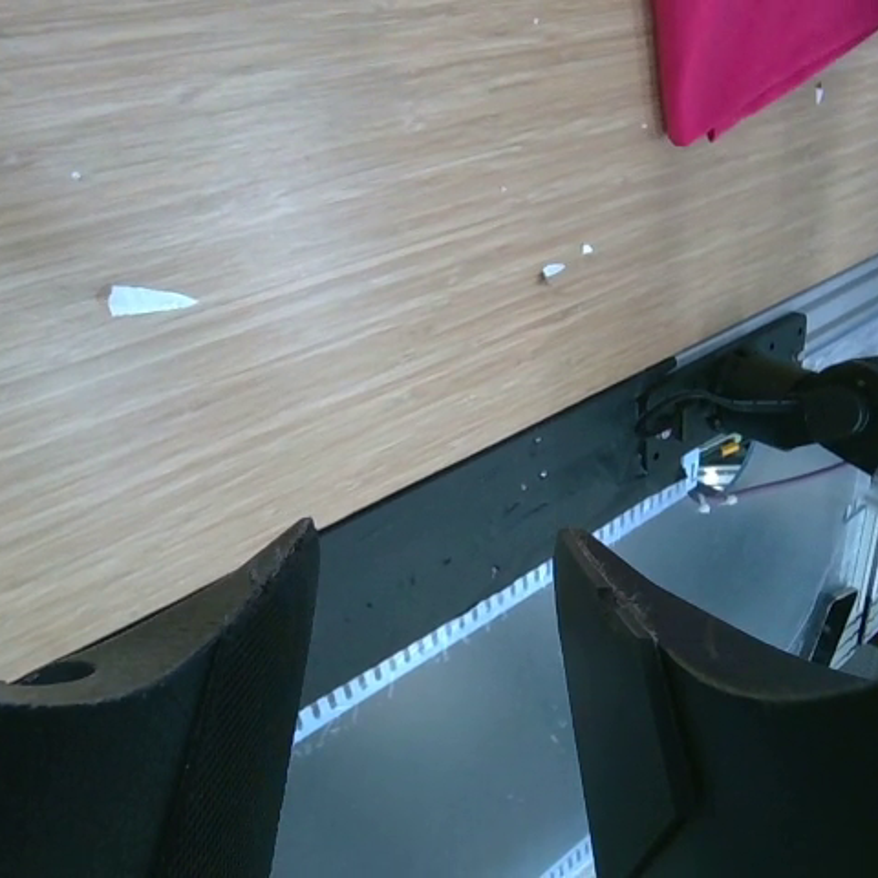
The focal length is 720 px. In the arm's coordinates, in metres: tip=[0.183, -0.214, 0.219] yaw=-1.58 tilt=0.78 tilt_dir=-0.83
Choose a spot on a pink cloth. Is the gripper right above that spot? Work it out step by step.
Pink cloth: at (734, 55)
Going straight down, the gripper lands at: (156, 338)
Gap right in the picture ~ 0.327 m
Gap up in the picture ~ 0.130 m
Picture right, in the arm's axes = (cos(yaw), sin(yaw)) = (cos(-1.58), sin(-1.58)) = (-0.009, -1.000)
Picture up, in the arm's axes = (-sin(yaw), cos(yaw)) = (1.000, -0.009)
Move = gap right * picture right + gap up * picture up = 0.327 * (-0.009, -1.000) + 0.130 * (1.000, -0.009) = (0.127, -0.328) m
New position = tip + move = (0.183, -0.214) + (0.127, -0.328) = (0.310, -0.542) m
Length of the move = sqrt(0.127**2 + (-0.328)**2) = 0.352 m
Lined up (within 0.02 m)? 0.352 >= 0.02, so no
